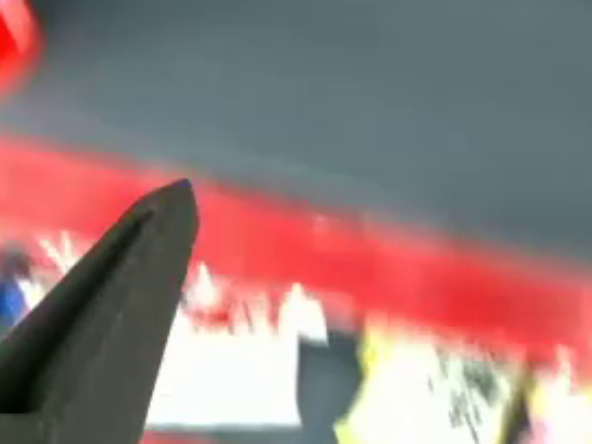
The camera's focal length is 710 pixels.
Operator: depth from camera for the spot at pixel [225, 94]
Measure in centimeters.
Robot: From the viewpoint of this photo, the spot at pixel [225, 94] is 27.9 centimeters away.
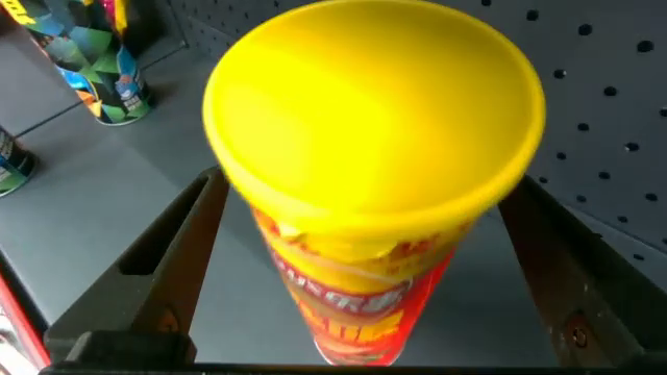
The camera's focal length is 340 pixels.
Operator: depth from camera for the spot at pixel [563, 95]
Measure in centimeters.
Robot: From the viewpoint of this photo, the spot at pixel [563, 95] is 19.1 centimeters away.
